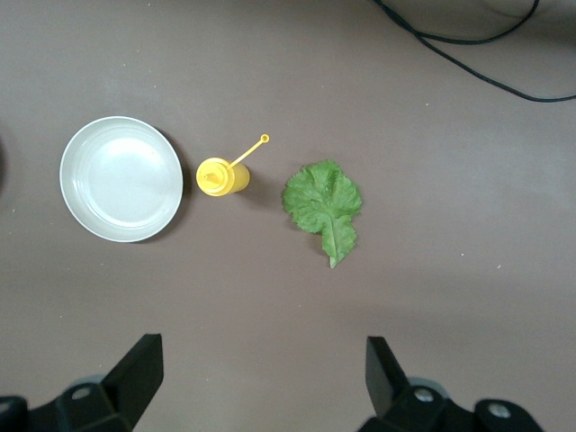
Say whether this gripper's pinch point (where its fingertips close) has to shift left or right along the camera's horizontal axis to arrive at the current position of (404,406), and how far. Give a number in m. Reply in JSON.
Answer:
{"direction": "right", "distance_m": 0.044}

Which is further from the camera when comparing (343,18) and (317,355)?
(317,355)

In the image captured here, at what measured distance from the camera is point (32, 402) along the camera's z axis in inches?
24.59

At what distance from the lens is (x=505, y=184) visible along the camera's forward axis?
55.3 cm

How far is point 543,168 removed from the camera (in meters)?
0.55

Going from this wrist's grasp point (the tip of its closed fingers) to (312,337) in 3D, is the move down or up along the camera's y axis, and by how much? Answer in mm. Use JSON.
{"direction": "down", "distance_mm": 144}

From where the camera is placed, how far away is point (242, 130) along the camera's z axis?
1.829ft

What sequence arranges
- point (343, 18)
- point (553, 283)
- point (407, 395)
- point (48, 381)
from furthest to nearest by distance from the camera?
point (48, 381)
point (553, 283)
point (343, 18)
point (407, 395)

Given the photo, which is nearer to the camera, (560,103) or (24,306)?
(560,103)

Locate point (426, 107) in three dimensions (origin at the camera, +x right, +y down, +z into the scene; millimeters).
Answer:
(214, -173, 545)

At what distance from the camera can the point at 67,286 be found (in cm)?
59.8

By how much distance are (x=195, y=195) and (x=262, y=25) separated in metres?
0.29

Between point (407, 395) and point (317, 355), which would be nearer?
point (407, 395)

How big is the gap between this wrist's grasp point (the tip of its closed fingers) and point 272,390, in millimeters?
507

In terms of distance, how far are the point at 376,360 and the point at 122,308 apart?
0.58m

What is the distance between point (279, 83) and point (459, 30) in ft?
0.94

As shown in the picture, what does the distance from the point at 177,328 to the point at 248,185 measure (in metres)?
0.28

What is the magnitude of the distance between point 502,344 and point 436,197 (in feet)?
0.91

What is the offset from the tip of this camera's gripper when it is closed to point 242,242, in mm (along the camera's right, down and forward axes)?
(-68, -18, 415)

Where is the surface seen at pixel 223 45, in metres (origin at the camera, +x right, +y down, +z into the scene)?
(-0.104, -0.270, 0.543)

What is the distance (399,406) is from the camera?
100 mm

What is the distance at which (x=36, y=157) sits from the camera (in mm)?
574

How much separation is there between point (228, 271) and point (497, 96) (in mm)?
513

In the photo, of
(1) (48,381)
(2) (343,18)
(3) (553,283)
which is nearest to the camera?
(2) (343,18)

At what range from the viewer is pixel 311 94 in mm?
548

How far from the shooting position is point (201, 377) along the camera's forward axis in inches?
23.99

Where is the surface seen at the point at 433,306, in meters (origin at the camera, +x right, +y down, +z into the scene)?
(0.239, 0.149, 0.580)
